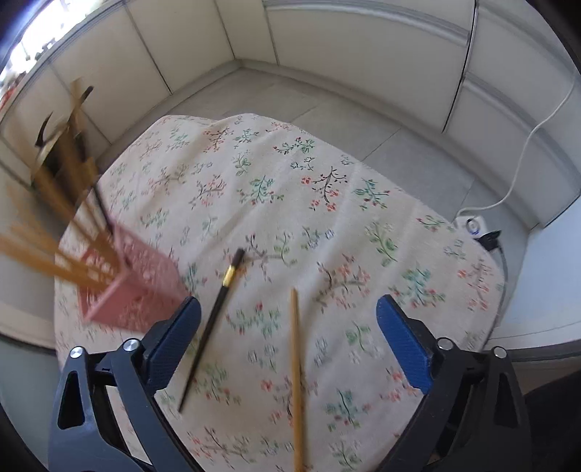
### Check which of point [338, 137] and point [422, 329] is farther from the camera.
Point [338, 137].

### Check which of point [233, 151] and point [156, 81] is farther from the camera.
Point [156, 81].

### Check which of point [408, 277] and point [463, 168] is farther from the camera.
Point [463, 168].

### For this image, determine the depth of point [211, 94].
92.2 cm.

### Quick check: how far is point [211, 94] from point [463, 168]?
114.7 cm.

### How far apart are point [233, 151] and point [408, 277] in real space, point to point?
27.4 cm.

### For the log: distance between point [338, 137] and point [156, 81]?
92.7 cm.

